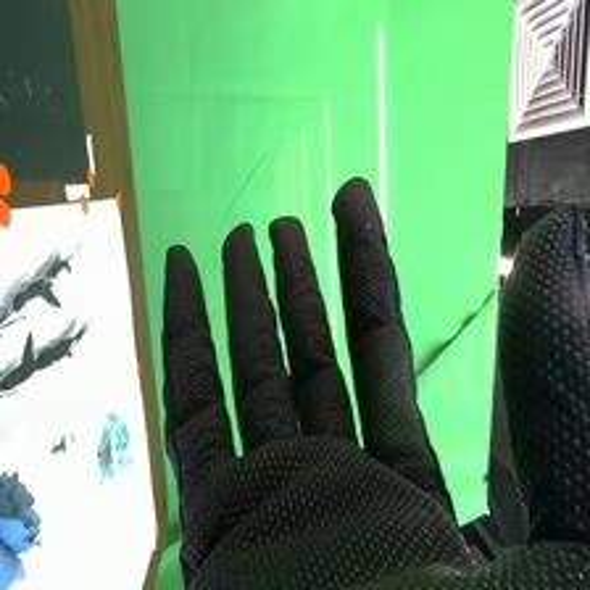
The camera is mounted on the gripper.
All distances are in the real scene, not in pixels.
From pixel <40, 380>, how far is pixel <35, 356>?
~1.5 centimeters
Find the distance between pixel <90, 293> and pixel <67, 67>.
~16.1 centimeters
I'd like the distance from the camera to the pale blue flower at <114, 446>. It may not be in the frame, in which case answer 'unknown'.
~42.3 centimeters
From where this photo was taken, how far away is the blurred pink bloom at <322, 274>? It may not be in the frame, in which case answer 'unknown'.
unknown
